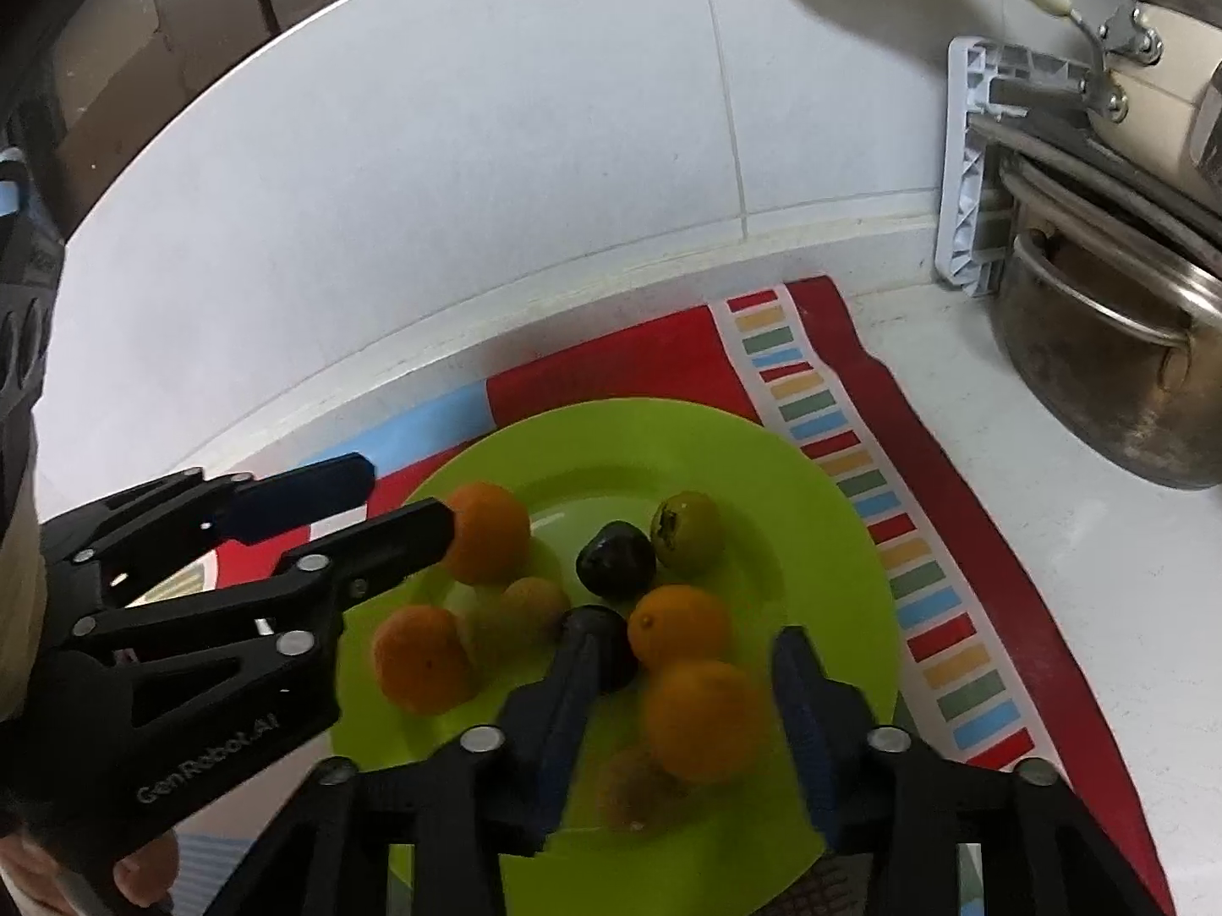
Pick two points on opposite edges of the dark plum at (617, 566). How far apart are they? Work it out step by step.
True span ~ 2.8 cm
Endpoints: (592, 592), (647, 537)
Span in pixels = sqrt((647 - 592)**2 + (592 - 537)**2) = 78 px
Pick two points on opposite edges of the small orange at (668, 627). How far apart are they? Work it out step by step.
True span ~ 3.1 cm
Endpoints: (628, 635), (729, 615)
Span in pixels = sqrt((729 - 628)**2 + (635 - 615)**2) = 103 px
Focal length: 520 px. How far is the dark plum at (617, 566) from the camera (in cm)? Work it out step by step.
Depth = focal length * true span / span in pixels = 520 * 2.8 / 78 = 18.7 cm
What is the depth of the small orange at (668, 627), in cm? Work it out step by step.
Depth = focal length * true span / span in pixels = 520 * 3.1 / 103 = 15.7 cm
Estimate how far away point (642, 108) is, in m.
0.195
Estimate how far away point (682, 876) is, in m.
0.123
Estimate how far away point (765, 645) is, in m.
0.171
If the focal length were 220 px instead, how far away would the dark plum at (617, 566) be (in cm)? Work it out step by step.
Depth = focal length * true span / span in pixels = 220 * 2.8 / 78 = 7.9 cm
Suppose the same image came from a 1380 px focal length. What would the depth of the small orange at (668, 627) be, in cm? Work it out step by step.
Depth = focal length * true span / span in pixels = 1380 * 3.1 / 103 = 41.5 cm
